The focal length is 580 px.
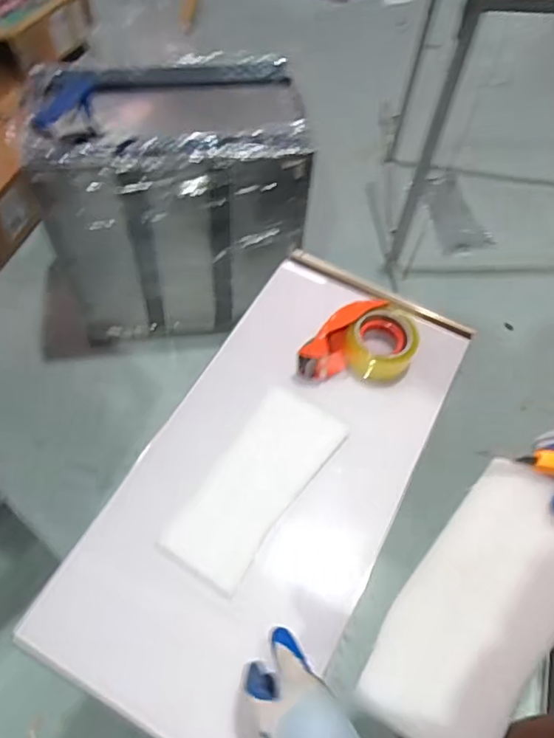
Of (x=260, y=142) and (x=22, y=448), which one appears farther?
(x=22, y=448)

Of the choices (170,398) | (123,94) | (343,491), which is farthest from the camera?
(170,398)

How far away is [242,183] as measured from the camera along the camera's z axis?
1182 millimetres

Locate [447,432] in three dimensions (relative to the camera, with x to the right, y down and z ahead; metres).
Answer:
(0.451, 0.169, 1.524)

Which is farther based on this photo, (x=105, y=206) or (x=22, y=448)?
(x=22, y=448)

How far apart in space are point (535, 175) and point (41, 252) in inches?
65.28

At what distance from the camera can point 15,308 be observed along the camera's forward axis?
1.54 meters

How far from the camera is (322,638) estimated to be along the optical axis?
2.281 ft

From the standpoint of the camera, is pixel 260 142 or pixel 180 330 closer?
pixel 260 142

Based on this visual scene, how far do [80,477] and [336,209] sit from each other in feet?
3.56

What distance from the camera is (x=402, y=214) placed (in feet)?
6.08

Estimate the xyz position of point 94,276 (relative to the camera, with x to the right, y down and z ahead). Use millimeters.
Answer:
(-418, -213, 1322)

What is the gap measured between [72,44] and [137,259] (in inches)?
45.14

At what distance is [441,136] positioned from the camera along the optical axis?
80.58 inches

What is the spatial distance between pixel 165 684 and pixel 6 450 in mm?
835

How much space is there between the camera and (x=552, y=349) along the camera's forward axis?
1661mm

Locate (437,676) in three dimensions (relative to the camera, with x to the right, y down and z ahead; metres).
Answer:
(0.152, 0.291, 0.545)

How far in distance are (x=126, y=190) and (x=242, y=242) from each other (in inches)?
11.81

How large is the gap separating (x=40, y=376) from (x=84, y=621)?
2.872ft

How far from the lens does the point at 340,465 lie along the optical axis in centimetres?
81.8

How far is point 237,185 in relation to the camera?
1.19 meters

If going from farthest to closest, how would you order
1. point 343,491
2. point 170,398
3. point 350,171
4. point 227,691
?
point 350,171 > point 170,398 > point 343,491 > point 227,691

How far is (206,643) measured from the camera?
68.6 cm
